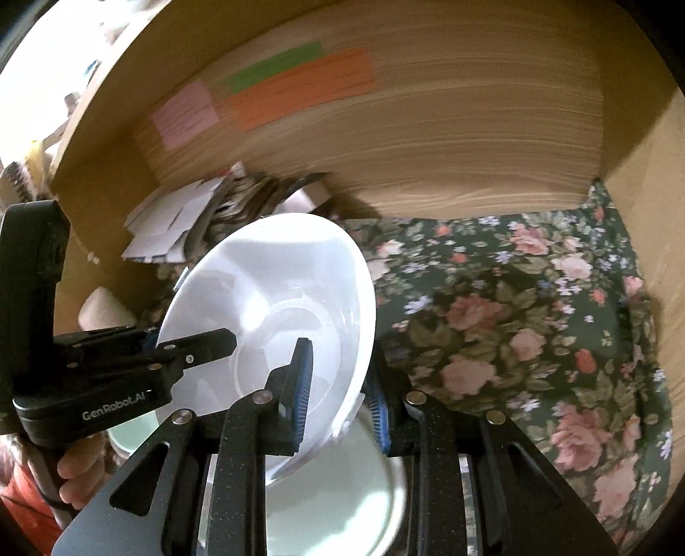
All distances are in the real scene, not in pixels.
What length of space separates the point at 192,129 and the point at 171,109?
6.2 centimetres

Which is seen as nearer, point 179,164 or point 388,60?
point 388,60

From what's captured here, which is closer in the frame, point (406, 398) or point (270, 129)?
point (406, 398)

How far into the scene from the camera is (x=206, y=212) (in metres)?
0.314

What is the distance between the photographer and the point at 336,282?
0.145 meters

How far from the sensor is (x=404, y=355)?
9.45 inches

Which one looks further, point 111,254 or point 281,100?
point 111,254

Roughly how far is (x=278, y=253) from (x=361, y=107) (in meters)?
0.242

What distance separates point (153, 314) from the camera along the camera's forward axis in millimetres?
377

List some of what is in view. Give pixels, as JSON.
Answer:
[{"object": "pale roll", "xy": [107, 312]}]

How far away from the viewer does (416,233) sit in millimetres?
365

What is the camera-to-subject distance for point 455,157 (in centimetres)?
29.4

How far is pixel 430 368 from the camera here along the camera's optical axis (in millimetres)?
222

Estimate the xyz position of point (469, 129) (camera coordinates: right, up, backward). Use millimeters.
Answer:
(167, 193, -259)

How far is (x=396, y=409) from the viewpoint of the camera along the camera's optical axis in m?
0.074

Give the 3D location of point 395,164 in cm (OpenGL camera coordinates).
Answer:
(8.1, 16.2, -32.9)

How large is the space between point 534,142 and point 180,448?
1.368 feet

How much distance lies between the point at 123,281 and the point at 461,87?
598 millimetres
